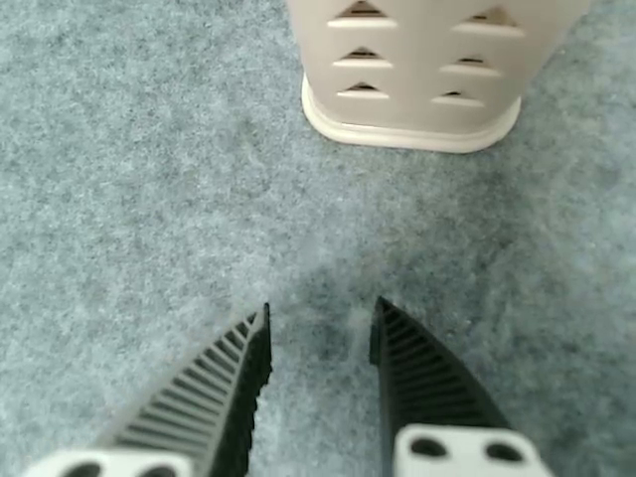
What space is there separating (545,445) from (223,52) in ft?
0.419

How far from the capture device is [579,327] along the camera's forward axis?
0.355 ft

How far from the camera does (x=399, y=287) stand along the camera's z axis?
0.113 m

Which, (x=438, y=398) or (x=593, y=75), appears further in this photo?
(x=593, y=75)

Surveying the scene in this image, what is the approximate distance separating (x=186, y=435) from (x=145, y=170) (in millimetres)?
73

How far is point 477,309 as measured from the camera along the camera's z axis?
111 millimetres

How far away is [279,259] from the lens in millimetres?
116

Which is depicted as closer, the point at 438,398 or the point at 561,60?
the point at 438,398

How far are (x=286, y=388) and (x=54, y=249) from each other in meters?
0.072

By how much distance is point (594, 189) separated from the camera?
4.35 inches

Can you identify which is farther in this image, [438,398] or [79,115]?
[79,115]

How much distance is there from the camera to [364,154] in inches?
4.57

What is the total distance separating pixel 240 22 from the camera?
0.123 m

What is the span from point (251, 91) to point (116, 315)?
6.9cm

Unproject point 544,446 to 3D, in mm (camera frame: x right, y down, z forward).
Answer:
(56, 51, 107)

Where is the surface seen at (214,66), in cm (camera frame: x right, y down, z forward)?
(-2.5, -4.5, 12.2)

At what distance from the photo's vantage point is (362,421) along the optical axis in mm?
111

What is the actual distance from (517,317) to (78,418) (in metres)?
0.114

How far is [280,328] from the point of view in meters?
0.114

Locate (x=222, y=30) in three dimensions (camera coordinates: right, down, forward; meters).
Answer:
(-0.023, -0.055, 0.123)

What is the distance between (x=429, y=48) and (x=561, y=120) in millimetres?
56
